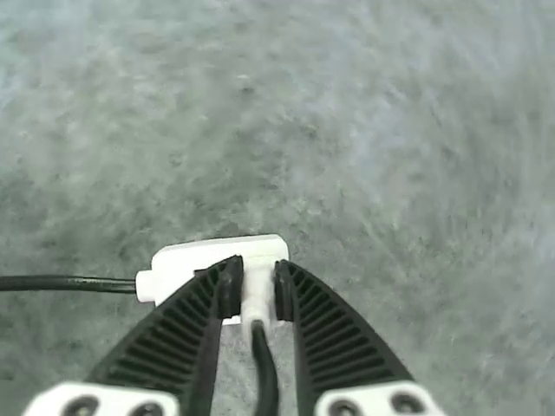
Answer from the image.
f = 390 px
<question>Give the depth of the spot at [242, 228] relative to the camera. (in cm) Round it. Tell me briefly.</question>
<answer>The spot at [242, 228] sits about 17 cm away.</answer>
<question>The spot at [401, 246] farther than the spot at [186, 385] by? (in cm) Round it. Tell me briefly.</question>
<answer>Roughly 9 cm.</answer>
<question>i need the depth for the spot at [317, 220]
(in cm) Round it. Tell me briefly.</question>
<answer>17 cm or so.</answer>
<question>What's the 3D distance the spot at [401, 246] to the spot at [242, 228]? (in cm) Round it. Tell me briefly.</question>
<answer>Just about 7 cm.</answer>
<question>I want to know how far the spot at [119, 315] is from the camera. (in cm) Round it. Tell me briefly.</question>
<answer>Approximately 16 cm.</answer>
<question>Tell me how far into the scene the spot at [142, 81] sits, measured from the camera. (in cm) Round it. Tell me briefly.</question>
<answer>16 cm.</answer>
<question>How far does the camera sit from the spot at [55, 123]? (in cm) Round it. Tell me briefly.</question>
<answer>Approximately 16 cm.</answer>
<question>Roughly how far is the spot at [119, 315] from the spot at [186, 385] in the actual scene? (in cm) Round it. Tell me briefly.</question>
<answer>roughly 10 cm</answer>
